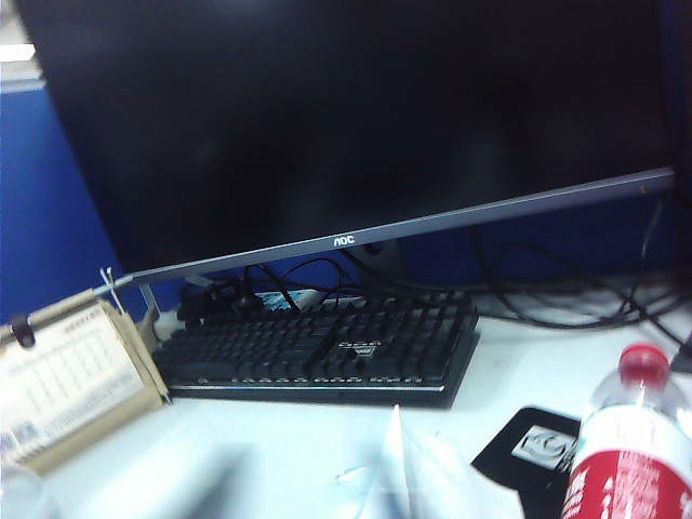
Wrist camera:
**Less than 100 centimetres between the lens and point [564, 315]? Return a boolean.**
True

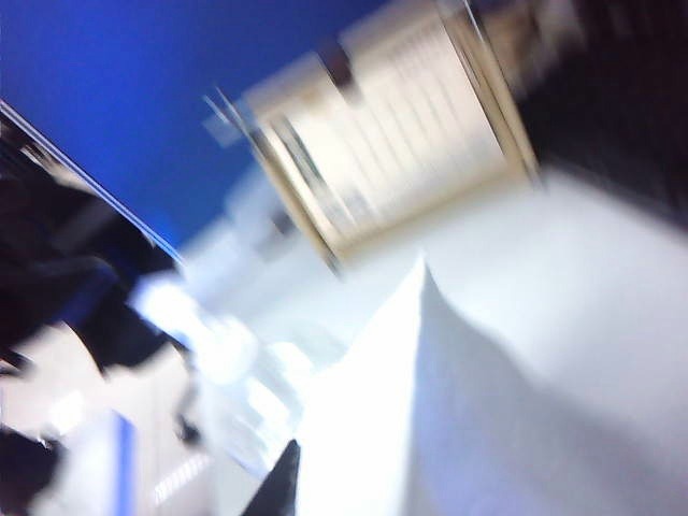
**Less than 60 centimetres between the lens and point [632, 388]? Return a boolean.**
True

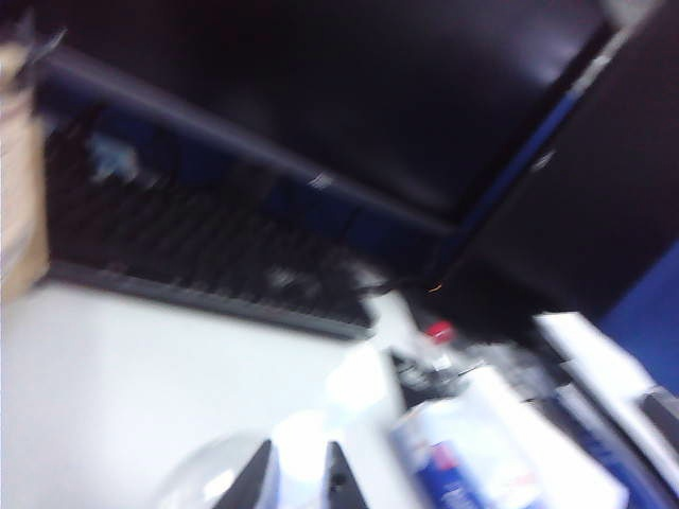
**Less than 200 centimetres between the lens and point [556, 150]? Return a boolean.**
True

